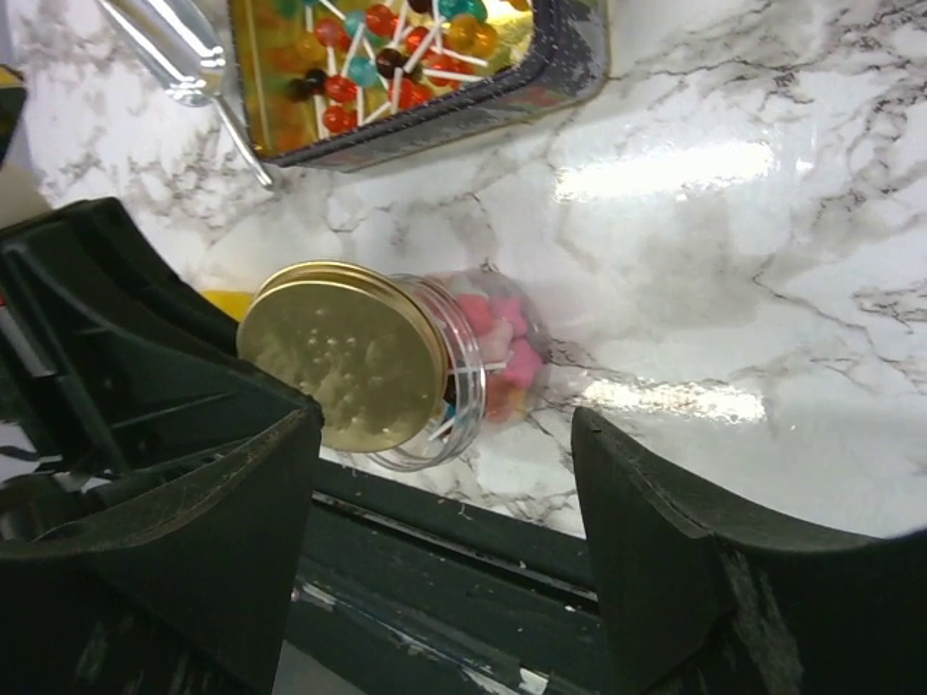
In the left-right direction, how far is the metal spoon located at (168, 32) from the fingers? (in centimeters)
17.2 centimeters to the left.
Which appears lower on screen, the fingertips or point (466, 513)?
Point (466, 513).
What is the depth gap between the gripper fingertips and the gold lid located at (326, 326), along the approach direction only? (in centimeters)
6.2 centimeters.
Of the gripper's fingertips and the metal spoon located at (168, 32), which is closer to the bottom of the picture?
The gripper's fingertips.
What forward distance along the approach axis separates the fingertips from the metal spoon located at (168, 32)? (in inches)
11.2 inches.
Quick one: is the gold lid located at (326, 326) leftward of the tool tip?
Yep.
